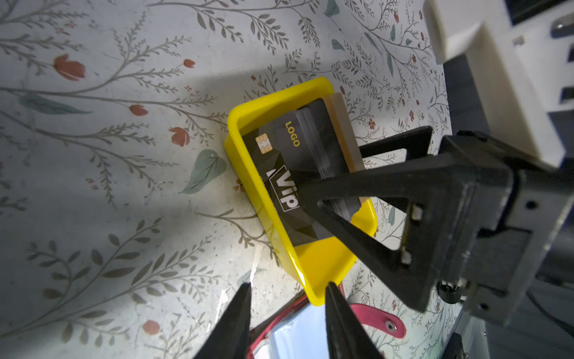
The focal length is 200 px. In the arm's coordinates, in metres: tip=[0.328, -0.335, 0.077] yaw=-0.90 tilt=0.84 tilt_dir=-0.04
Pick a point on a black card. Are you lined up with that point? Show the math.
Black card: pixel (279, 167)
Going straight down, the gripper lands at: (233, 266)
Gap right in the image ≈ 0.017 m
Gap up in the image ≈ 0.063 m
Image right, in the arm's axes = (cos(yaw), sin(yaw)) = (cos(-0.90), sin(-0.90)) = (0.622, -0.783)
Image up, in the arm's axes = (-sin(yaw), cos(yaw)) = (0.783, 0.622)
Move = gap right × image right + gap up × image up = 0.017 × (0.622, -0.783) + 0.063 × (0.783, 0.622) = (0.060, 0.026) m
Goal = tip + move = (0.328, -0.335) + (0.060, 0.026) = (0.388, -0.309) m
Distance to move = √(0.060² + 0.026²) = 0.065 m
Lined up (within 0.02 m)? 0.065 ≥ 0.02, so no
